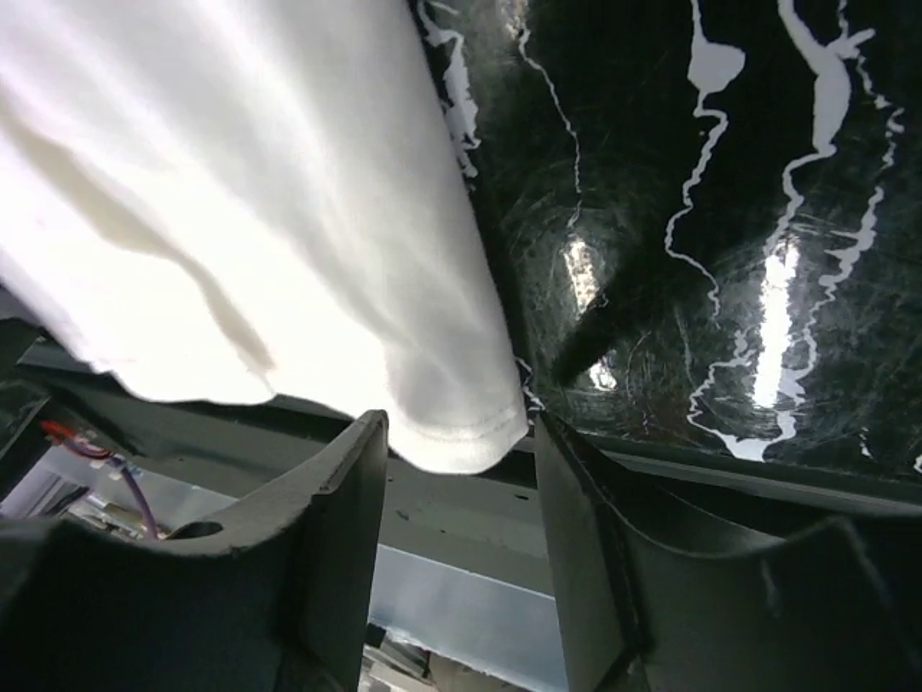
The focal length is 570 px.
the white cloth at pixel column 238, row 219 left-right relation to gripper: Left
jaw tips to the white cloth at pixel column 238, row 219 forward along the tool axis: 0.8 inches
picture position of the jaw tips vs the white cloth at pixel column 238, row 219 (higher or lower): Lower
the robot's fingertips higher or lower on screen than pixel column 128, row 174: Lower
